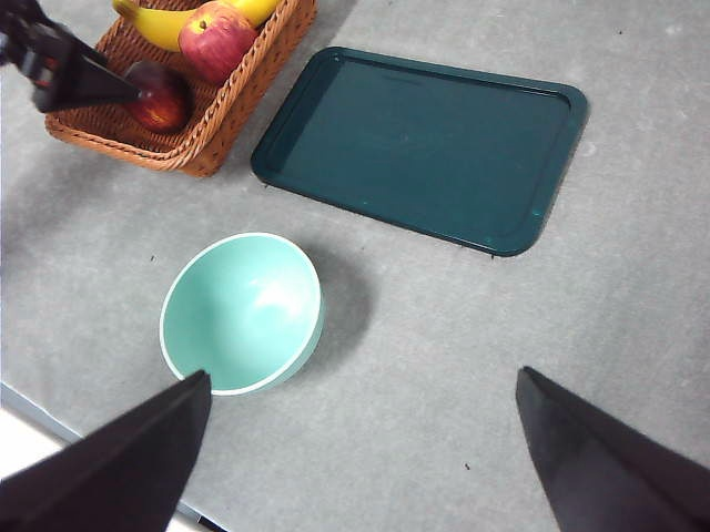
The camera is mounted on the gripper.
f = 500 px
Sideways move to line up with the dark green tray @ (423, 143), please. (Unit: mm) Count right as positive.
52
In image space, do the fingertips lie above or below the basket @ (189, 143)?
Below
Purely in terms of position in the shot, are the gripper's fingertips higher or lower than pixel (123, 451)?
Higher
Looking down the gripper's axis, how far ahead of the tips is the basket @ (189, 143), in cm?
32.2
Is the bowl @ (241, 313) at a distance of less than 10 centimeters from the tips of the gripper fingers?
No
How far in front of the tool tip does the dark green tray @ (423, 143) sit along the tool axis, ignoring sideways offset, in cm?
34.0
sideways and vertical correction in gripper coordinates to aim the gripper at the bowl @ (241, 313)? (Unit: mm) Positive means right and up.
[-99, -110]
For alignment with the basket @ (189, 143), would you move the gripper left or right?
left
